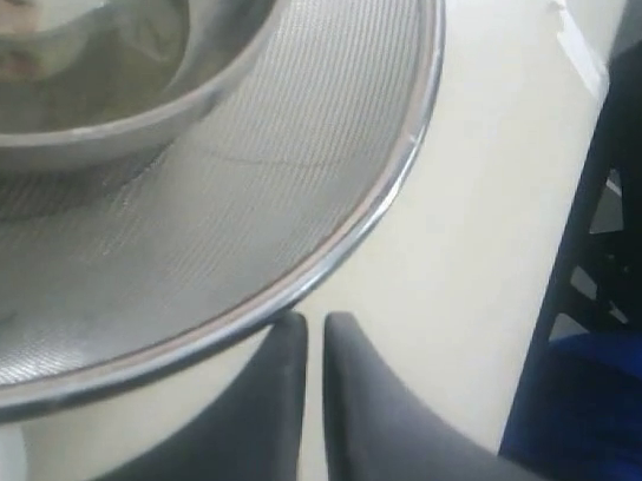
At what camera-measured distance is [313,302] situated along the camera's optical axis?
0.654 feet

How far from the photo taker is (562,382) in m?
0.365

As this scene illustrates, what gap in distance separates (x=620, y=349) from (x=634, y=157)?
0.114 metres

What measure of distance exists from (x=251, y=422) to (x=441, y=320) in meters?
0.152

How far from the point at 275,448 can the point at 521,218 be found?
0.661 ft

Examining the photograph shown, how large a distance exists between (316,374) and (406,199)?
7.6 cm

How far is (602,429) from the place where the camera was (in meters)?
0.338

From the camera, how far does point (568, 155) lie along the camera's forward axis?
26.8 cm

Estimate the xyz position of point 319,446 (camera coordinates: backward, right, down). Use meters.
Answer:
(-0.189, -0.001, 0.066)

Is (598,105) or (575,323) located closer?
(598,105)

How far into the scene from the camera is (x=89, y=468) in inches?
6.34

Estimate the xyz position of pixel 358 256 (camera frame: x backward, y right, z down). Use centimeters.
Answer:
(-21.1, 1.4, 0.6)

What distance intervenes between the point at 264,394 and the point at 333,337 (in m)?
0.024

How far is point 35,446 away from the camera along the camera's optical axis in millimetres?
157

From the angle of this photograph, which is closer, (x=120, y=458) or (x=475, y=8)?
(x=120, y=458)

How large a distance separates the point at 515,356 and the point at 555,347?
0.556 ft

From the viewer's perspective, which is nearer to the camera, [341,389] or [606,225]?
[341,389]

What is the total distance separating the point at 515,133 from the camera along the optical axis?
257 millimetres

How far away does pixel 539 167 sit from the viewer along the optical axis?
0.258 meters

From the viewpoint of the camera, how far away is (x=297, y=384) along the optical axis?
89 millimetres

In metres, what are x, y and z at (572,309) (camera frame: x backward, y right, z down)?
(-0.398, 0.172, 0.047)

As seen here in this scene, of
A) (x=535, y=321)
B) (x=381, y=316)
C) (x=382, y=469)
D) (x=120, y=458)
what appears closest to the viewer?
(x=382, y=469)

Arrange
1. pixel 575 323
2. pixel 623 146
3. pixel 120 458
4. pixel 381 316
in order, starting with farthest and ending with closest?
pixel 575 323, pixel 623 146, pixel 381 316, pixel 120 458
